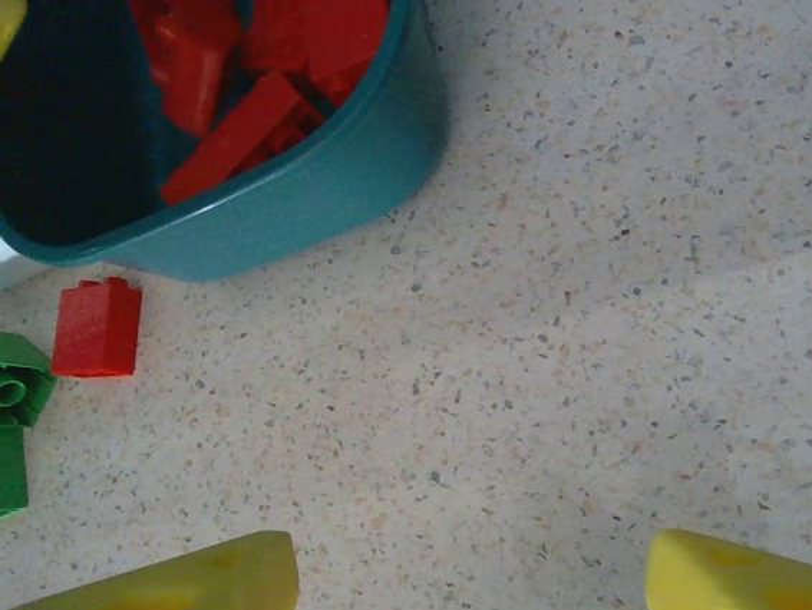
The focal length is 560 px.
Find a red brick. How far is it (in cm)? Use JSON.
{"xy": [98, 327], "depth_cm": 23.6}
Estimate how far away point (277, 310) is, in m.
0.225
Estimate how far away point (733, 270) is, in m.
0.169
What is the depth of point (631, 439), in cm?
17.1
